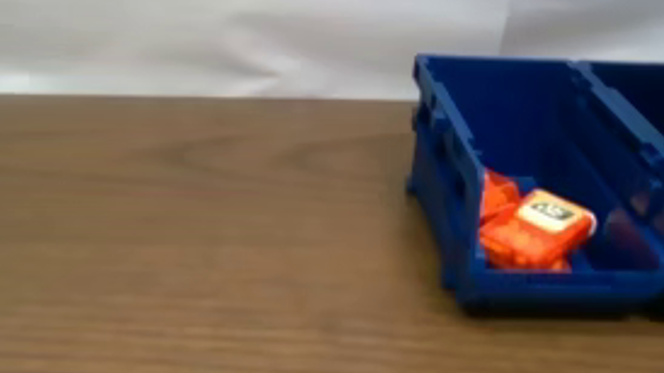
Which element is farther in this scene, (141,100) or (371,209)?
(141,100)

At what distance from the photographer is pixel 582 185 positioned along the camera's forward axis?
46.2 centimetres

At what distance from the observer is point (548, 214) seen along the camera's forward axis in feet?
1.389

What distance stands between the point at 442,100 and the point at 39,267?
0.233 metres

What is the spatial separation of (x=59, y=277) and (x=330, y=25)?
0.299 meters

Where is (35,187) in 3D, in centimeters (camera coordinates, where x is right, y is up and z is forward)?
(-18.8, -0.1, 48.0)

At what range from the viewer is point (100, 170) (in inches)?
19.91

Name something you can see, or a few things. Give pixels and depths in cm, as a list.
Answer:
- tray (551,289): 38.9 cm

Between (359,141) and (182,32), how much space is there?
0.158m

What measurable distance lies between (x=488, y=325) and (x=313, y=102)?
278mm

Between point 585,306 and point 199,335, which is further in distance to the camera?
point 585,306

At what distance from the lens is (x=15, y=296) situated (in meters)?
0.383

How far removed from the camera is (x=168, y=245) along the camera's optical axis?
435 mm

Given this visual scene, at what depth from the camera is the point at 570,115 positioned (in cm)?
48.6

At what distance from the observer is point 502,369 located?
14.68 inches

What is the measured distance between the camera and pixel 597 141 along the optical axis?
45.1 cm

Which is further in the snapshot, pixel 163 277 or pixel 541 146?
pixel 541 146

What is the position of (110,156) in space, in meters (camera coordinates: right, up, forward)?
(-0.152, 0.021, 0.524)
